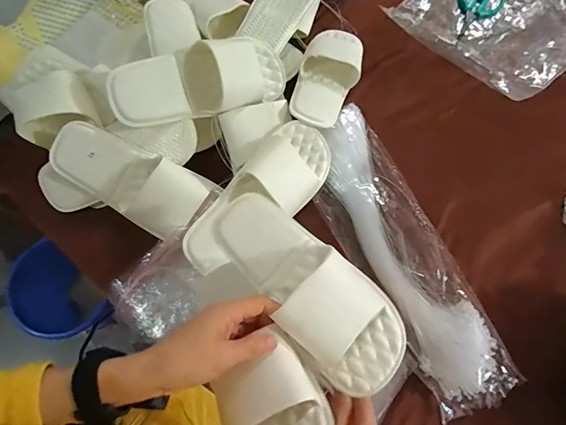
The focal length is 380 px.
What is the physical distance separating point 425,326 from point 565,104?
45.7cm

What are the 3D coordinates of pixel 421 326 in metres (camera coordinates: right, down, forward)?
(0.191, 0.158, 0.536)

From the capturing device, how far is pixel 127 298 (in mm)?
533

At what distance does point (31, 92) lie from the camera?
530 mm

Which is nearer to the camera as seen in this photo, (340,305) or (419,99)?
(340,305)

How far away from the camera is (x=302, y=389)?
0.347m

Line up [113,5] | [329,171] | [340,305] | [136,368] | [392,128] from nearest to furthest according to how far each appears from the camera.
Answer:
[136,368] → [340,305] → [329,171] → [392,128] → [113,5]

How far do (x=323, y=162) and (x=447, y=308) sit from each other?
0.274m

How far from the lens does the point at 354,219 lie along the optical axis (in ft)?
1.941

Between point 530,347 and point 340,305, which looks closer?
point 340,305

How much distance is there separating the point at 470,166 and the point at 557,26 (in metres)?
0.321

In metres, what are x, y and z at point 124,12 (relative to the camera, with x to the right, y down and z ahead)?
(-0.345, -0.435, 0.791)

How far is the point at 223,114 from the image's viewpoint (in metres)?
0.559

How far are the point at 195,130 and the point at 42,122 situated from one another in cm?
22.3

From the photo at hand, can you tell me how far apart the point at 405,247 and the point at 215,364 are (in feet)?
1.161

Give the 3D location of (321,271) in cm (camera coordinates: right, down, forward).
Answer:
(3.7, 5.7, 37.1)

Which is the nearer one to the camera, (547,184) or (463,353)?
(463,353)

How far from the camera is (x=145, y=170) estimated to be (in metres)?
0.543

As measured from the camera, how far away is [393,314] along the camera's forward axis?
39.3cm

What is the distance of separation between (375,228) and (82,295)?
0.954 m

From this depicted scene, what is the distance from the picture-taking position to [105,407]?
322mm

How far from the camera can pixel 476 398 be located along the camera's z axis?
0.490m

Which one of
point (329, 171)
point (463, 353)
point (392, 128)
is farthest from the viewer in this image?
point (392, 128)
